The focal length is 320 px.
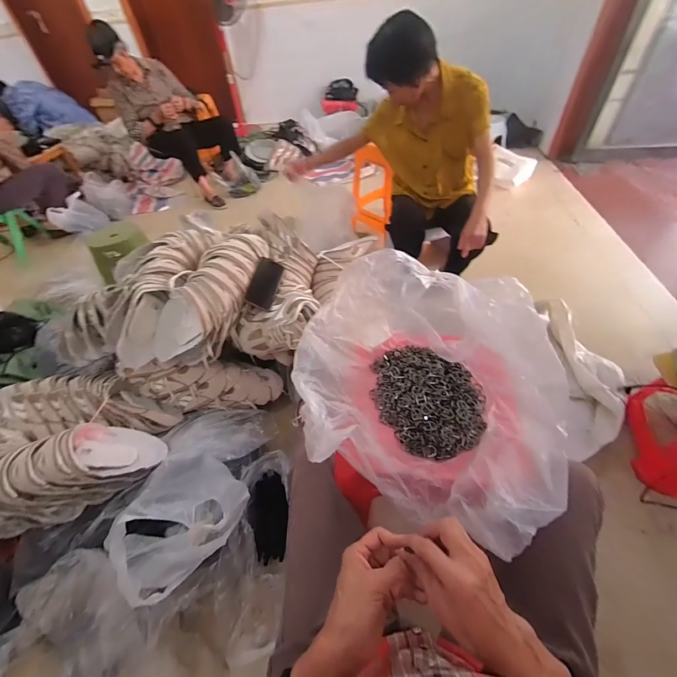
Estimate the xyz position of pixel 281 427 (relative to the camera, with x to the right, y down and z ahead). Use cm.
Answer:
(-17.1, 26.6, 95.6)

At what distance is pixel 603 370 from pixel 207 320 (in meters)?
1.313

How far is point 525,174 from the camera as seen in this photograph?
206.6 centimetres

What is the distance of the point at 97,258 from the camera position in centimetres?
162.3

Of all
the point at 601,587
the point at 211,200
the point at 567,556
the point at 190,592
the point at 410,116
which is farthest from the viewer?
the point at 211,200

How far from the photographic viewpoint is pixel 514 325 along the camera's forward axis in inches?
18.88

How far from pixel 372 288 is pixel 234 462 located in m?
0.577

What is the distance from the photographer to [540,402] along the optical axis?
0.465 metres

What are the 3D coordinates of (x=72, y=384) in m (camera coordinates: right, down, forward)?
(-0.778, 0.133, 0.931)

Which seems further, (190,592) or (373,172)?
(373,172)

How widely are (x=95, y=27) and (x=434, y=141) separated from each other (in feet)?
7.076

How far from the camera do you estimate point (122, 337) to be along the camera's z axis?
82.8 centimetres

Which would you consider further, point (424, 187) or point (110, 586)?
point (424, 187)

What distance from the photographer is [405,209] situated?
4.397 ft

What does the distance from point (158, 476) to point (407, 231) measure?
1211 millimetres

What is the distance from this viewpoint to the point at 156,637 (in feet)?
2.214

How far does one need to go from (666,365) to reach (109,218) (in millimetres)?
2983

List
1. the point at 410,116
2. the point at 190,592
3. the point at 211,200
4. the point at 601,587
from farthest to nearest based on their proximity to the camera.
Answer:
1. the point at 211,200
2. the point at 410,116
3. the point at 601,587
4. the point at 190,592

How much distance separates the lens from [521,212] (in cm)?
215.7

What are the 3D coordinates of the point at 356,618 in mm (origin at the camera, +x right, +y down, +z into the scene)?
(18, 270, 308)

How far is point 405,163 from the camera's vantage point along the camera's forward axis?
1.302 metres

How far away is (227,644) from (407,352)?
729mm

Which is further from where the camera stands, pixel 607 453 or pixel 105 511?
pixel 607 453
